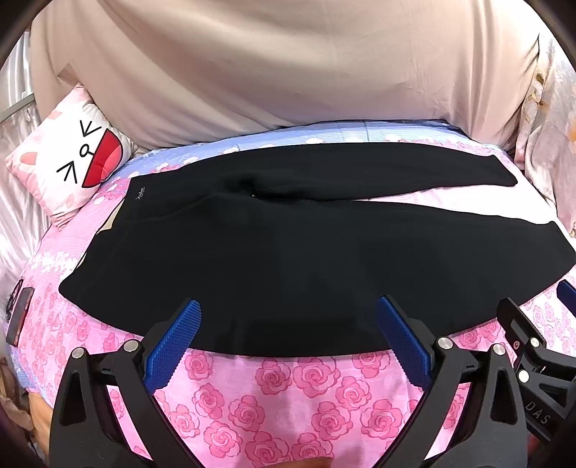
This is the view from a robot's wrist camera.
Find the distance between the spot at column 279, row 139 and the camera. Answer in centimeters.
49.0 centimeters
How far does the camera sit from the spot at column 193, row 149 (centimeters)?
52.9 centimeters
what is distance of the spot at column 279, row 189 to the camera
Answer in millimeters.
287 millimeters
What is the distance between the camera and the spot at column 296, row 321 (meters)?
0.181 meters
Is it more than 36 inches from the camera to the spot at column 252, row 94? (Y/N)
N
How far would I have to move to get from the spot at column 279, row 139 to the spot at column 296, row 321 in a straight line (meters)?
0.431 meters
